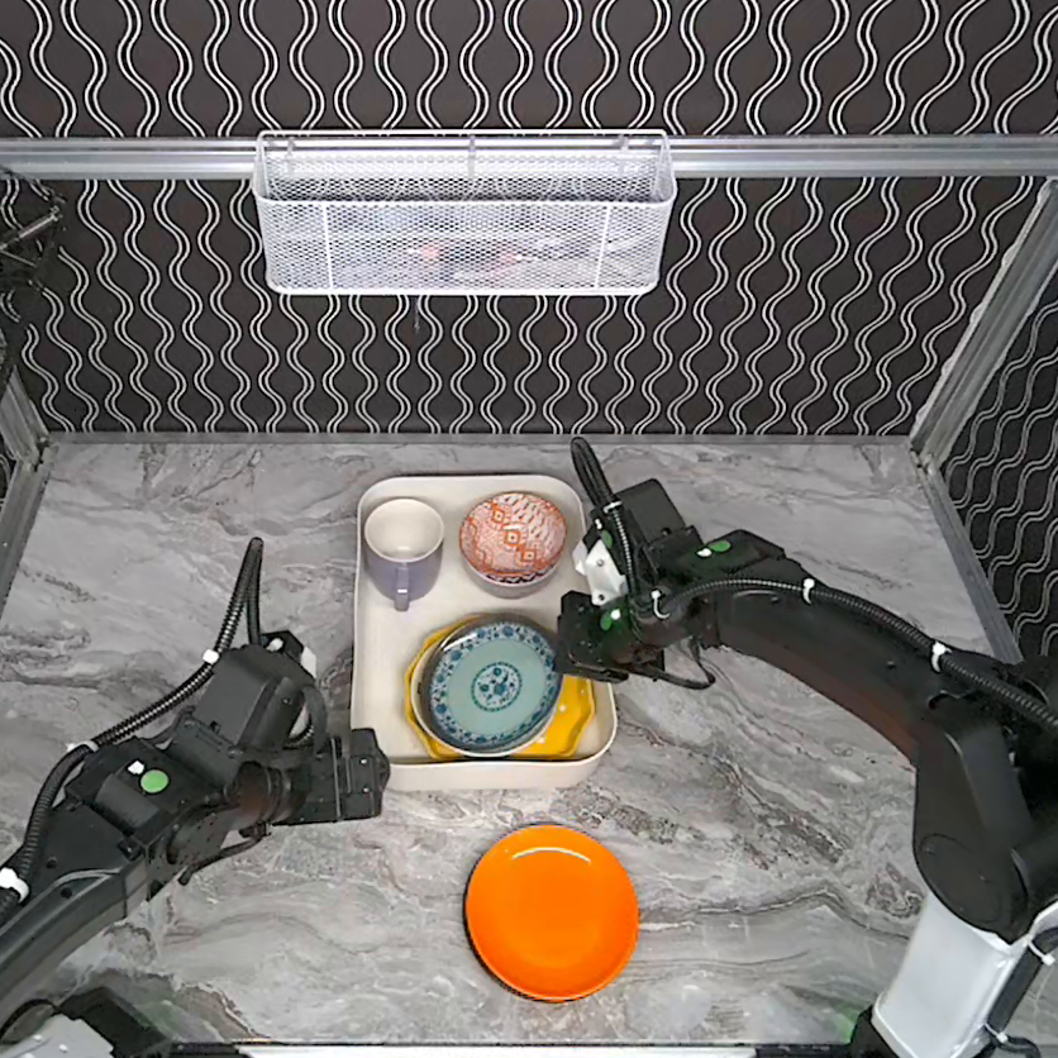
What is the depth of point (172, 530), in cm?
113.5
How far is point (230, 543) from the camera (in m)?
1.129
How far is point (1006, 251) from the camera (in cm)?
104.8
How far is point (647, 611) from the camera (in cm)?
70.1
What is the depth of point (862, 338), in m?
1.148
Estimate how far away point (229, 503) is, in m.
1.165
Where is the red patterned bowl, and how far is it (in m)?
(515, 543), 1.073 m
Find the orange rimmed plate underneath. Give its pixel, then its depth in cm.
(546, 891), 85.3 cm
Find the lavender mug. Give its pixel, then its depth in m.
(404, 542), 1.076 m
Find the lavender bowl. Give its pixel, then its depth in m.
(501, 567), 1.061 m
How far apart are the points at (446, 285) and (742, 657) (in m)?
0.479
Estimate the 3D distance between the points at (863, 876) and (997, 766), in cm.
45.3
